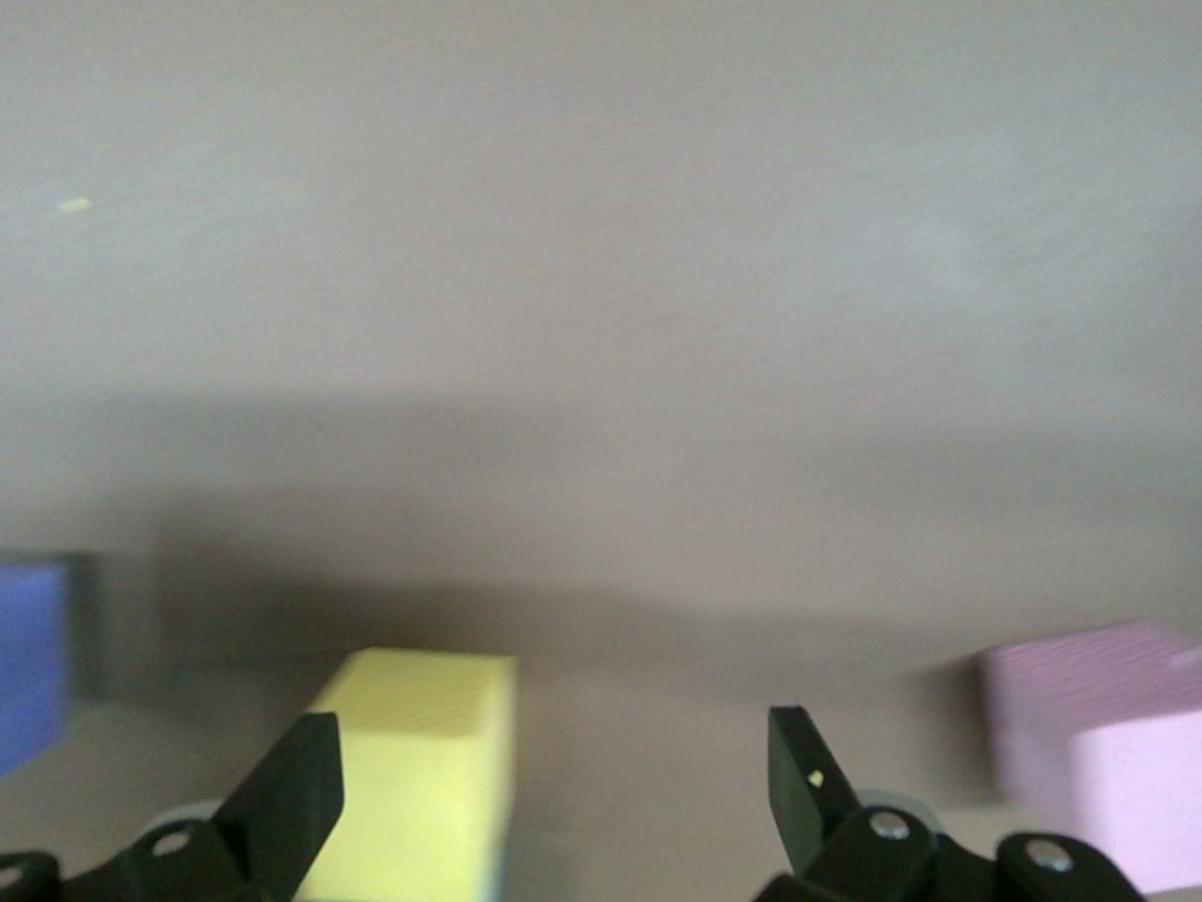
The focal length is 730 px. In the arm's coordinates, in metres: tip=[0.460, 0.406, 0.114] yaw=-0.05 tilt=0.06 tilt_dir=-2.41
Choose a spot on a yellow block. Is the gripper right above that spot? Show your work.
Yellow block: pixel (423, 715)
Going straight down, the gripper lands at: (586, 562)
Gap right in the picture ≈ -0.049 m
Gap up in the picture ≈ -0.035 m
Picture right, in the arm's axes = (cos(yaw), sin(yaw)) = (cos(-0.05), sin(-0.05)) = (0.999, -0.050)
Picture up, in the arm's axes = (-sin(yaw), cos(yaw)) = (0.050, 0.999)
Move = gap right · picture right + gap up · picture up = -0.049 · (0.999, -0.050) + (-0.035) · (0.050, 0.999) = (-0.051, -0.033) m
Target = tip + move = (0.460, 0.406) + (-0.051, -0.033) = (0.409, 0.373) m
Distance to move = √((-0.051)² + (-0.033)²) = 0.061 m
Lined up (within 0.02 m)? 0.061 ≥ 0.02, so no
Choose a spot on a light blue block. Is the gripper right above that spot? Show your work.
Light blue block: pixel (30, 587)
Going straight down, the gripper lands at: (586, 562)
Gap right in the picture ≈ -0.207 m
Gap up in the picture ≈ -0.005 m
Picture right, in the arm's axes = (cos(yaw), sin(yaw)) = (cos(-0.05), sin(-0.05)) = (0.999, -0.050)
Picture up, in the arm's axes = (-sin(yaw), cos(yaw)) = (0.050, 0.999)
Move = gap right · picture right + gap up · picture up = -0.207 · (0.999, -0.050) + (-0.005) · (0.050, 0.999) = (-0.207, 0.005) m
Target = tip + move = (0.460, 0.406) + (-0.207, 0.005) = (0.253, 0.411) m
Distance to move = √((-0.207)² + 0.005²) = 0.207 m
Lined up (within 0.02 m)? 0.207 ≥ 0.02, so no
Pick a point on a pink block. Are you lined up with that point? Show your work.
Pink block: pixel (1095, 713)
Going straight down, the gripper lands at: (586, 562)
Gap right in the picture ≈ 0.173 m
Gap up in the picture ≈ -0.041 m
Picture right, in the arm's axes = (cos(yaw), sin(yaw)) = (cos(-0.05), sin(-0.05)) = (0.999, -0.050)
Picture up, in the arm's axes = (-sin(yaw), cos(yaw)) = (0.050, 0.999)
Move = gap right · picture right + gap up · picture up = 0.173 · (0.999, -0.050) + (-0.041) · (0.050, 0.999) = (0.171, -0.050) m
Target = tip + move = (0.460, 0.406) + (0.171, -0.050) = (0.631, 0.356) m
Distance to move = √(0.171² + (-0.050)²) = 0.178 m
Lined up (within 0.02 m)? 0.178 ≥ 0.02, so no
